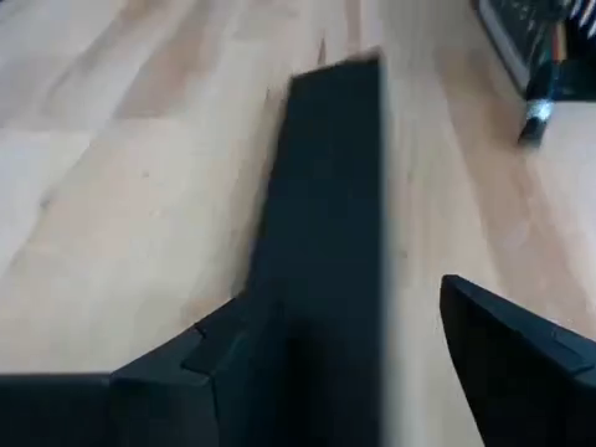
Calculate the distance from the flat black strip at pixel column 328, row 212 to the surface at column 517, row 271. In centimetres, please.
Looks like 7.1 centimetres.
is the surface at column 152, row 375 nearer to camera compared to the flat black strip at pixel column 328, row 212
Yes.
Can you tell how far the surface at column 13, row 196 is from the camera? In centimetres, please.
I'd estimate 17.4 centimetres.
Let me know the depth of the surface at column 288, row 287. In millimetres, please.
Maybe 135 millimetres.
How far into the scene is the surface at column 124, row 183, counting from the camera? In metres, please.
About 0.177 metres.
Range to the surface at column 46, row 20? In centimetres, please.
It's 29.0 centimetres away.
